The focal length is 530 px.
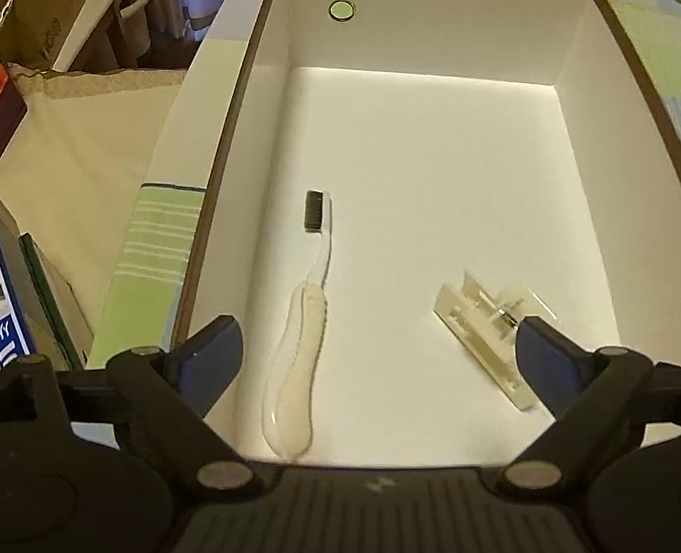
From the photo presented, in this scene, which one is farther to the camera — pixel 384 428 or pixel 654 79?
pixel 654 79

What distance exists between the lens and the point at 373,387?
11.83 inches

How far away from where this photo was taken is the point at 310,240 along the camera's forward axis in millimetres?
345

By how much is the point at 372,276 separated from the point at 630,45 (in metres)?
0.232

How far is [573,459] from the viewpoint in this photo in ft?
0.211

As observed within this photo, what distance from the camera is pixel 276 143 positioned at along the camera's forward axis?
0.380 m

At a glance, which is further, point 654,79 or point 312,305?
point 654,79

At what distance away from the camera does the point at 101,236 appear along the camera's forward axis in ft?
2.225

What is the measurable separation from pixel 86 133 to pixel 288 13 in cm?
54.3

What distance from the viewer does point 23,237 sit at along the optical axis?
0.520 m

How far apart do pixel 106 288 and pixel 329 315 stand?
0.438 m

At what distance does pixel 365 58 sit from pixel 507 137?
0.446 feet

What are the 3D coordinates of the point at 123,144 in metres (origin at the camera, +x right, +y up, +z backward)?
(-0.342, 0.194, -0.753)

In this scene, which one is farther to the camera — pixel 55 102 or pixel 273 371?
pixel 55 102

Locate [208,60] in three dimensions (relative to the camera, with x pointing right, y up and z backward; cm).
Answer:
(-12.1, 19.0, -43.4)

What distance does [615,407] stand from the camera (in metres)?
0.076

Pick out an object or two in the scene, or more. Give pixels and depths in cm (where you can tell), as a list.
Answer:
- clear toothbrush (307, 310)
- big open box (455, 21): 37.0 cm
- clear plastic hair clip (487, 332)

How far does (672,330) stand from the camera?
0.247m
